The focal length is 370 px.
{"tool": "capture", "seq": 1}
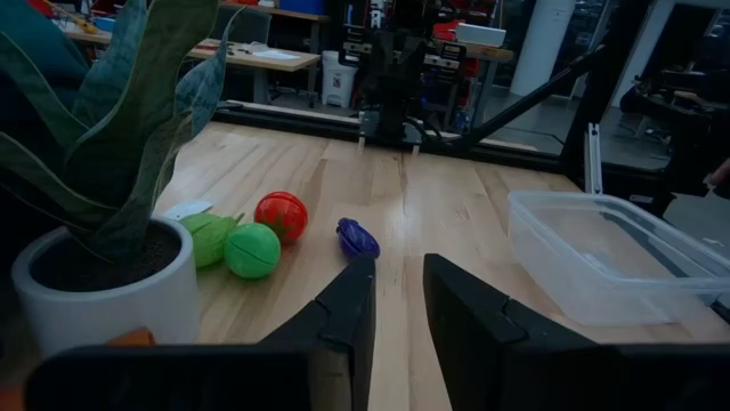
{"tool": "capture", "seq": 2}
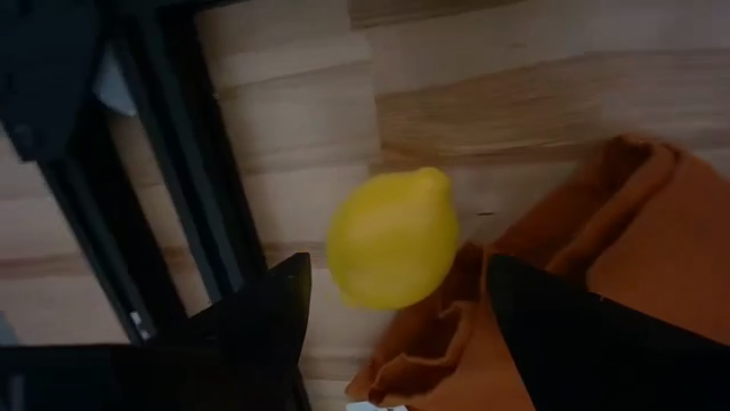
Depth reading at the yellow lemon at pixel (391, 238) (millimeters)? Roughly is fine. 114 mm
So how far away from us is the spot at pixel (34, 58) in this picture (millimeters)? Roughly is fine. 118 mm
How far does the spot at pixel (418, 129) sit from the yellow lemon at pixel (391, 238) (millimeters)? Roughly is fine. 41 mm
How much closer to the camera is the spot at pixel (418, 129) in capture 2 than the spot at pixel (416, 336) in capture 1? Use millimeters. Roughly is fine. 173 mm
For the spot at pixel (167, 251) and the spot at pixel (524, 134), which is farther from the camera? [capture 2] the spot at pixel (167, 251)
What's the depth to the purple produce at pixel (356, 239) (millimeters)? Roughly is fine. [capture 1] 370 mm
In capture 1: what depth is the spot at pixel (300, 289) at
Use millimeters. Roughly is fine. 332 mm
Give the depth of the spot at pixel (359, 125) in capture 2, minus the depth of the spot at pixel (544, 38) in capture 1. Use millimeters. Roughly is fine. -4675 mm
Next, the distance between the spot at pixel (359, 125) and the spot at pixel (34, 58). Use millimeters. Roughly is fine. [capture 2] 107 mm
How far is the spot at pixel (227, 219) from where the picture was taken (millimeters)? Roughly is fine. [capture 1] 350 mm
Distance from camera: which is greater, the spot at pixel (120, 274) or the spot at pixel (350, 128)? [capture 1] the spot at pixel (350, 128)
